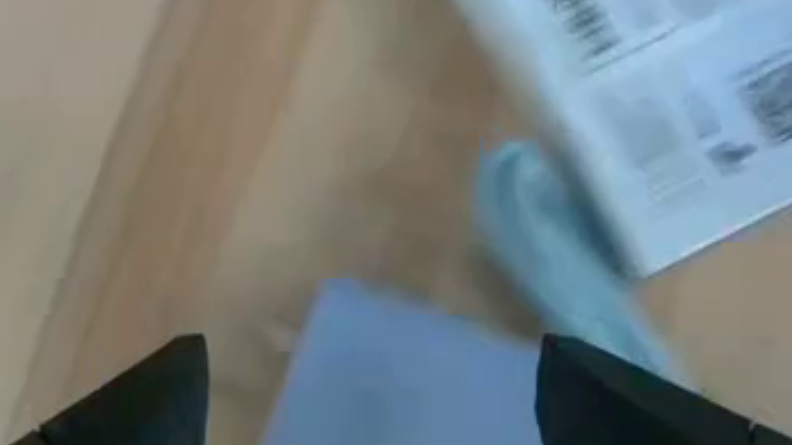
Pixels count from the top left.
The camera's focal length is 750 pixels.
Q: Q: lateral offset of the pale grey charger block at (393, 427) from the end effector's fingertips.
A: 2 mm right
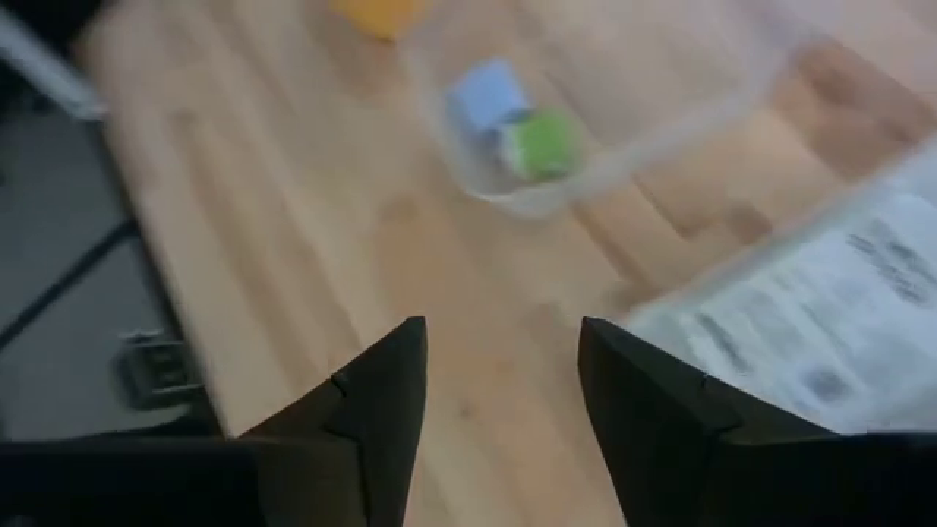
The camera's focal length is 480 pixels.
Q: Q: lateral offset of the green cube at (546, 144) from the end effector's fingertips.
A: 42 mm right
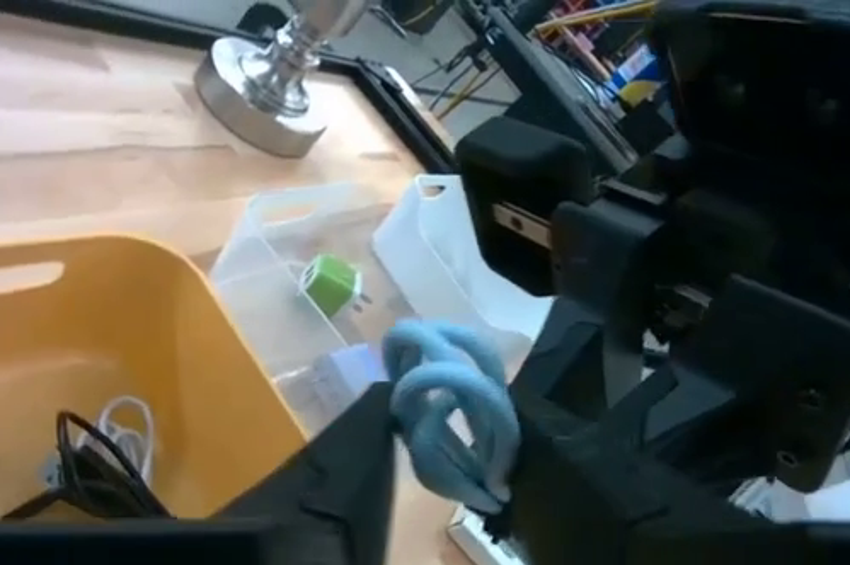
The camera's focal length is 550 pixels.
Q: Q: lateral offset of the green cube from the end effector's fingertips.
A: 62 mm left
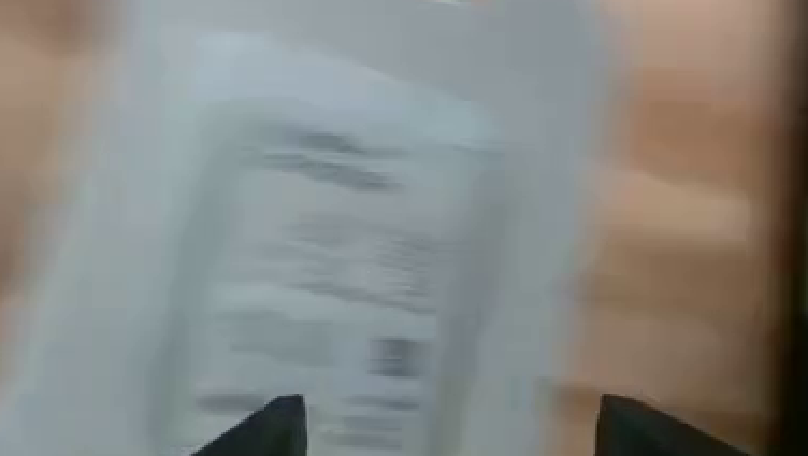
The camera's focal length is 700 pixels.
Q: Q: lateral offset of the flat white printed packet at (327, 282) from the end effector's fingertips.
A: 34 mm left
